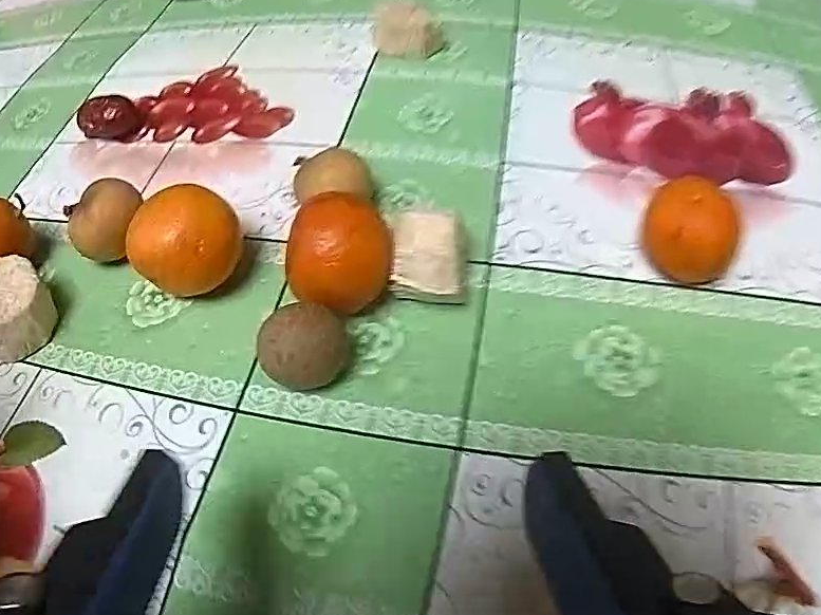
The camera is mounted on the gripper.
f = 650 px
Width of the orange @ (185, 230) greater than 1 centimeter?
=> Yes
How far does the camera sit from the orange @ (185, 230) (cm)?
=> 17.4 centimeters
how far is the small brown round fruit @ (103, 217) from the orange @ (185, 230) in real life
Measure in cm.
=> 3.8 centimeters
